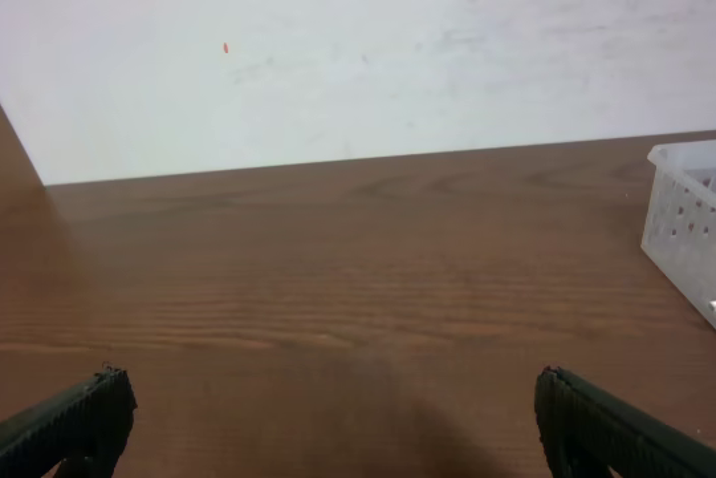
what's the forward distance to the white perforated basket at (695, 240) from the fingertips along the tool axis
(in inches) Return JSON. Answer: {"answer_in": 7.7}
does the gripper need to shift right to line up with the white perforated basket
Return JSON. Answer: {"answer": true}
